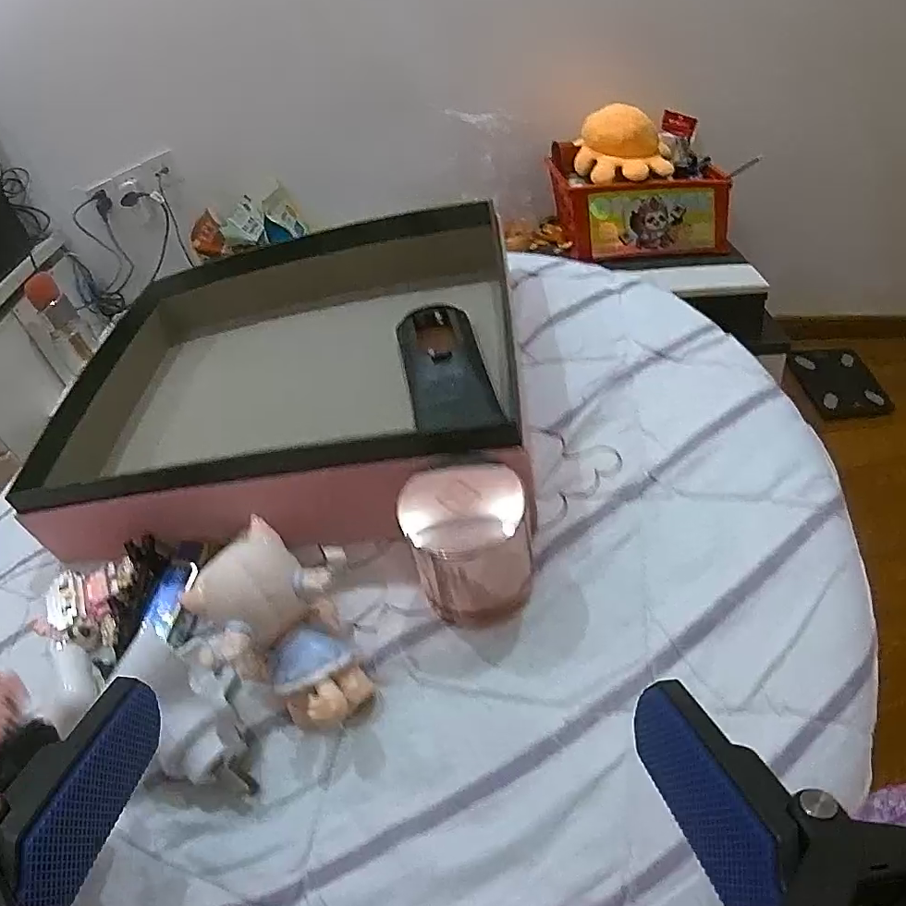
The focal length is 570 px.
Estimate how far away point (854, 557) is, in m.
0.186
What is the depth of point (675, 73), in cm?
77.9
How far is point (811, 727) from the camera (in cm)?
15.2
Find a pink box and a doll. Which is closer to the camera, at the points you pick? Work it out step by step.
Pink box: at (247, 388), depth ≈ 36.5 cm
Doll: at (267, 609), depth ≈ 19.9 cm
Depths: 19.9 < 36.5
Closer to the camera: doll
